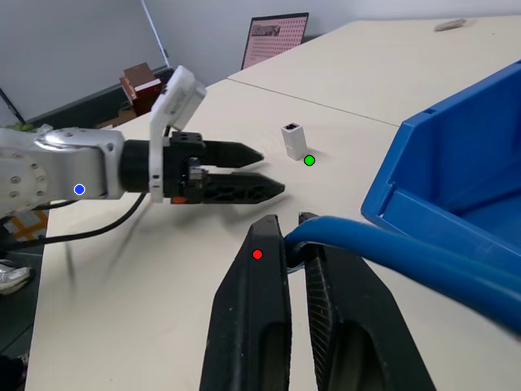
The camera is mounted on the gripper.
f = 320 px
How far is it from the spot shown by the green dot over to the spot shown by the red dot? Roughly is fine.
I get 11 in.
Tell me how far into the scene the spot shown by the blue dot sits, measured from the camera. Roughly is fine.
About 11 in.
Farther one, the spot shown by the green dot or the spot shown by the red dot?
That would be the spot shown by the green dot.
